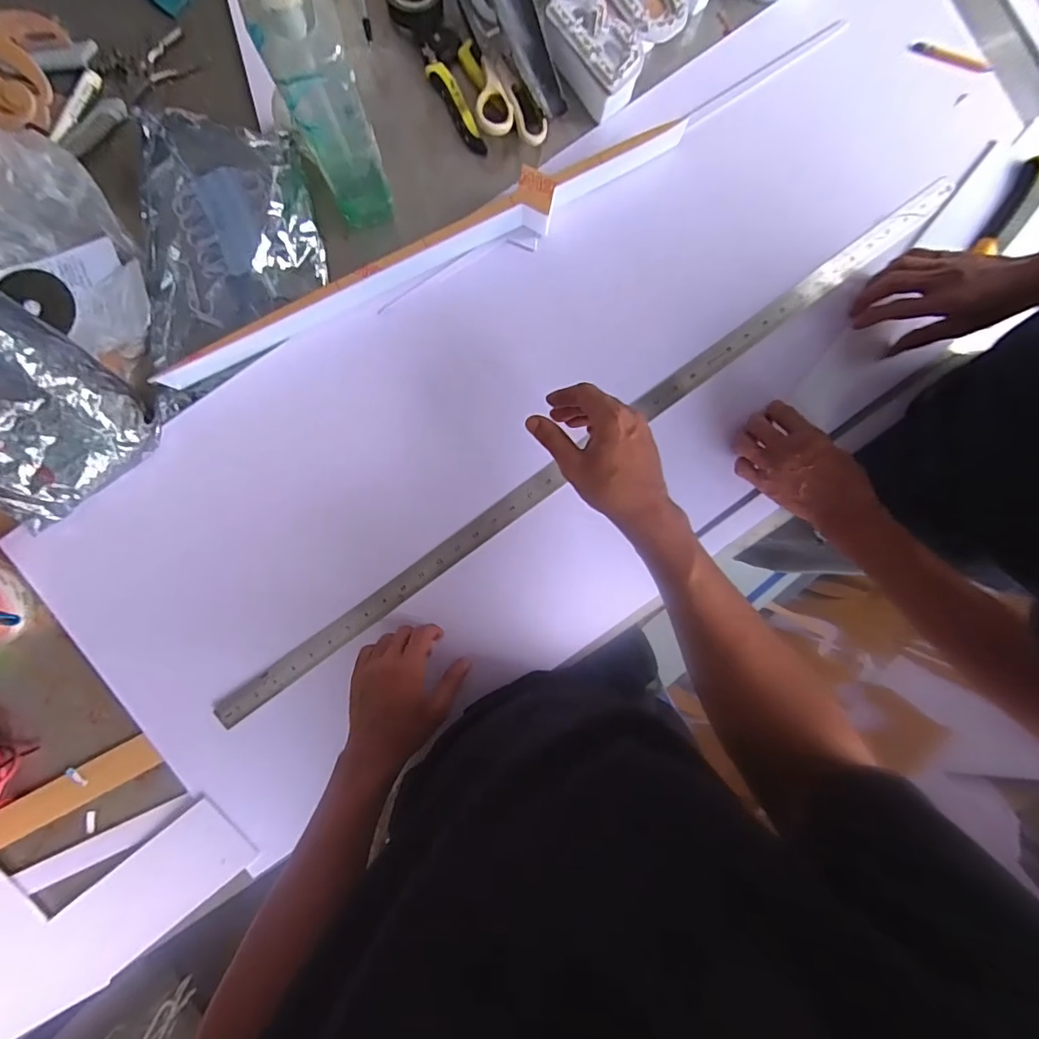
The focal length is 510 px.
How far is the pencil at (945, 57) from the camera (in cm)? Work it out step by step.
Edge pixels: (909, 45), (991, 71)
Real size across the view ≈ 9.8 cm
Size in the image = √((991 − 909)² + (71 − 45)²) = 86 px
Distance = focal length × real size ÷ size in the image = 510 × 9.8 ÷ 86 = 58.1 cm
